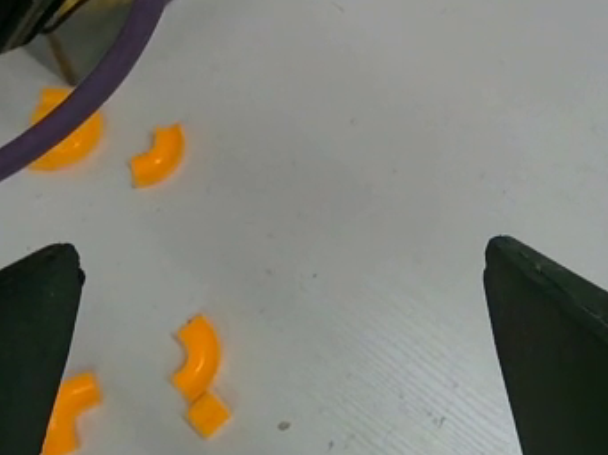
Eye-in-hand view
Sweeping a ruler's edge top-to-bottom across the picture, which object does it meet first, the half-round orange plastic lego seen at x=198, y=336 or the orange curved lego seen at x=153, y=167?
Options: the orange curved lego | the half-round orange plastic lego
Answer: the orange curved lego
To open up the sideways distance to the orange curved lego seen at x=153, y=167, should the arm shift right or left as seen by the wrist camera?
Options: left | right
Answer: right
